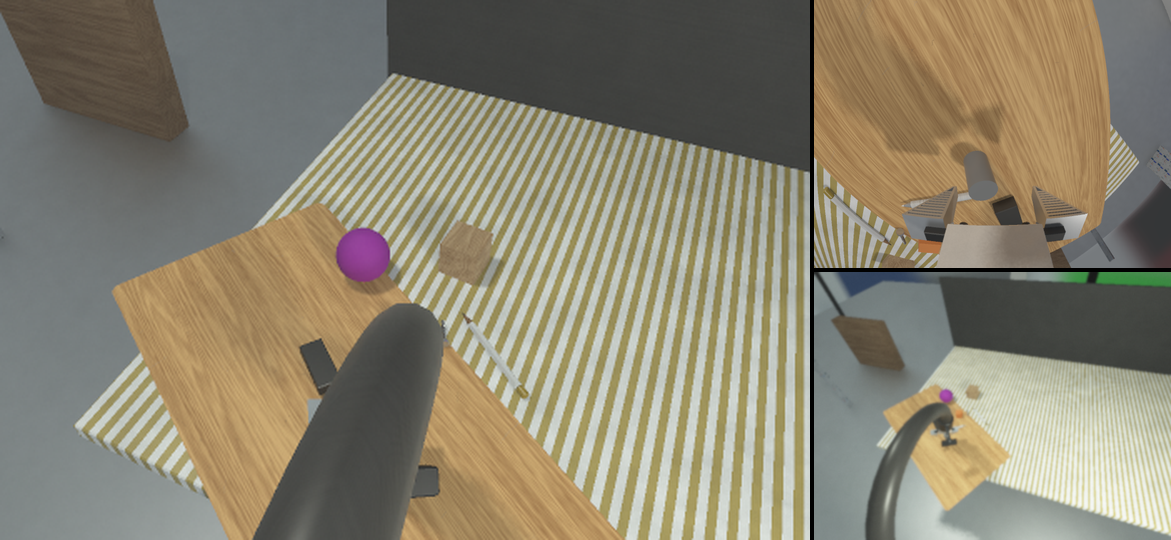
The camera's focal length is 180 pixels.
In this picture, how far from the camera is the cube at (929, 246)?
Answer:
about 8.1 in
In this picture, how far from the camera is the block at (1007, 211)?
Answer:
about 8.5 in
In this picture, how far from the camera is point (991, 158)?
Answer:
about 7.5 in
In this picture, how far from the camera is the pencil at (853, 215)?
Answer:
about 7.2 in
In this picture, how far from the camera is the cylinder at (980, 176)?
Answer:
about 5.9 in
